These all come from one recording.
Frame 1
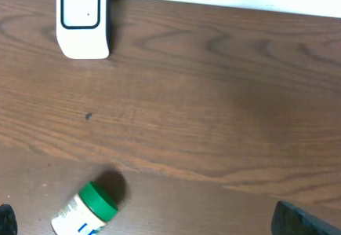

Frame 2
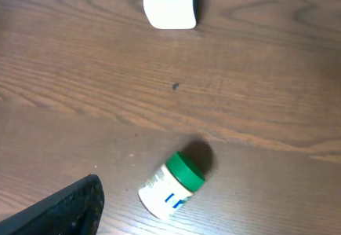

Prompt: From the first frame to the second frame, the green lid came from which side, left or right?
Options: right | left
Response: left

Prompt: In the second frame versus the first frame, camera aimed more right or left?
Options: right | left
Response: left

